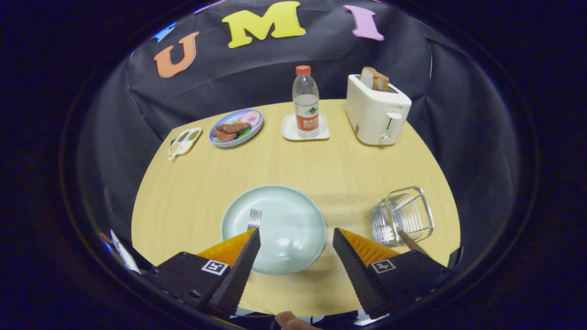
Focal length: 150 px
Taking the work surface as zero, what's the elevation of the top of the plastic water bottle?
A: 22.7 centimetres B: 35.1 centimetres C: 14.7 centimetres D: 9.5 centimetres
A

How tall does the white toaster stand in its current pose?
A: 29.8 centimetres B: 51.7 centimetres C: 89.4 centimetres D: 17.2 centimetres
D

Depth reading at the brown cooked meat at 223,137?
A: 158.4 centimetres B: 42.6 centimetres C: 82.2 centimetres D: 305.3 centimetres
B

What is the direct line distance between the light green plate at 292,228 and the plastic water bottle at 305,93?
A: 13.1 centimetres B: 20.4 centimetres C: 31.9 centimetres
C

